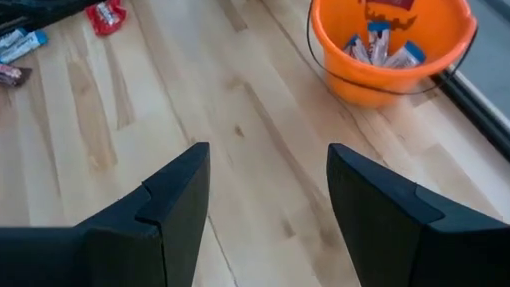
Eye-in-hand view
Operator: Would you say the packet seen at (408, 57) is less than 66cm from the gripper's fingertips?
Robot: yes
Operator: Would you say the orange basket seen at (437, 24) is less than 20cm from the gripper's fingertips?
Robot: no
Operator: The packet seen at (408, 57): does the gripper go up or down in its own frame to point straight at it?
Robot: down
